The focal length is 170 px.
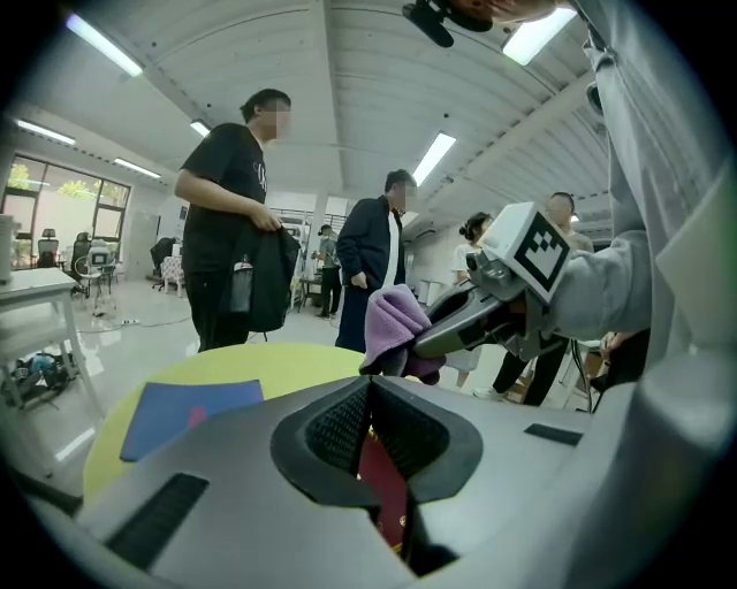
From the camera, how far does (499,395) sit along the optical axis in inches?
51.65

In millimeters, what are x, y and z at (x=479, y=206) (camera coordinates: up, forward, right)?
(1987, 3425, 2597)

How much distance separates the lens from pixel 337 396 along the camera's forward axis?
0.081 meters

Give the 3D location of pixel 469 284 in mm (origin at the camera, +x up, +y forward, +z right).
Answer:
(8, 196, 124)

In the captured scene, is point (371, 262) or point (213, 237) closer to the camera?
point (213, 237)

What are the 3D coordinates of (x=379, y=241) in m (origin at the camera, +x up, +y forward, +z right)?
(0.330, 1.110, 0.072)

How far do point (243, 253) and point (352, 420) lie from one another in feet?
2.410

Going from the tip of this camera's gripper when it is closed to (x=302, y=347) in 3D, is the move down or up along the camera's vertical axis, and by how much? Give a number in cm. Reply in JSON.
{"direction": "down", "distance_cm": 10.7}

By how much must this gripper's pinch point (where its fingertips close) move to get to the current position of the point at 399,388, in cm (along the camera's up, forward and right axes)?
(-0.2, -2.0, 0.9)

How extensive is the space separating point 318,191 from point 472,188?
344.1 centimetres

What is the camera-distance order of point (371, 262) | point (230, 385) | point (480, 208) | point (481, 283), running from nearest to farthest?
point (481, 283) → point (230, 385) → point (371, 262) → point (480, 208)

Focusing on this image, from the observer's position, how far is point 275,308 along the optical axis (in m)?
0.695

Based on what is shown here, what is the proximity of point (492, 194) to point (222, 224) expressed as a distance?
421.6 centimetres

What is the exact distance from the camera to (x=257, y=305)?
2.025 ft

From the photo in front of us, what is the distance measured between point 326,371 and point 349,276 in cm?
75.4

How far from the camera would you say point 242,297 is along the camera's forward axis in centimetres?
57.4

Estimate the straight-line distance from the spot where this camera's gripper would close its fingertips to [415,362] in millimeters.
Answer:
87

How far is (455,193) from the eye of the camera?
321.9 cm

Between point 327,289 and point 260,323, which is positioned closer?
point 260,323

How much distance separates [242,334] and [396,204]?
1.228m

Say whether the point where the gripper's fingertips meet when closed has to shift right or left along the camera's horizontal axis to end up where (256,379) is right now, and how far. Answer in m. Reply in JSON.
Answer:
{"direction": "left", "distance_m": 0.228}

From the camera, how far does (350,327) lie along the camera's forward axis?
1.156 meters

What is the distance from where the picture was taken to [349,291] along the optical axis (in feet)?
3.736

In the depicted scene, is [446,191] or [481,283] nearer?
[481,283]

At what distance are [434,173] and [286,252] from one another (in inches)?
131.46

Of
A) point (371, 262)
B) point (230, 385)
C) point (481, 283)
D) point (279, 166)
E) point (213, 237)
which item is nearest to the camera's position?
point (481, 283)

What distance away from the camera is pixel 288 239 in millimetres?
734
